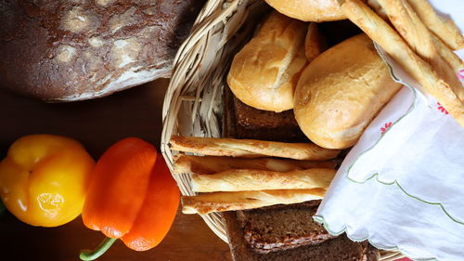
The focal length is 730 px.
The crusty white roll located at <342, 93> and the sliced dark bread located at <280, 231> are 169 mm apart.
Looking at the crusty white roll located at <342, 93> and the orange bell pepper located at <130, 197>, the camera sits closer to the crusty white roll.
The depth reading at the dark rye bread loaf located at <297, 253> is 721 mm.
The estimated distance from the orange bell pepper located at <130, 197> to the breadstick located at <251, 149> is 193 mm.
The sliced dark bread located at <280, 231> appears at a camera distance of 715 mm.
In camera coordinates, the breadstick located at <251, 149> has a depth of 687 mm.
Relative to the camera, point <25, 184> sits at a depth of 819 mm.
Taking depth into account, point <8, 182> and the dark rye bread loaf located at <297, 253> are 336 mm apart.
